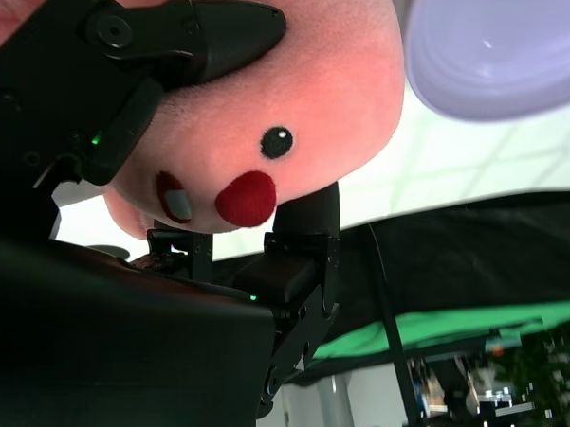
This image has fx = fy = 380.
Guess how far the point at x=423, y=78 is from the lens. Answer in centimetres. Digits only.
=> 22.1
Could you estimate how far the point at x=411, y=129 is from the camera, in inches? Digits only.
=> 11.6
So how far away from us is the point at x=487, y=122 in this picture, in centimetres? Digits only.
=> 25.7
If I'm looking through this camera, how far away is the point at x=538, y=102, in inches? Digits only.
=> 10.1
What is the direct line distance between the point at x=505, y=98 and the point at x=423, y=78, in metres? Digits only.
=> 0.077
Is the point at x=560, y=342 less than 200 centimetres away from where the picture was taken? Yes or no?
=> no
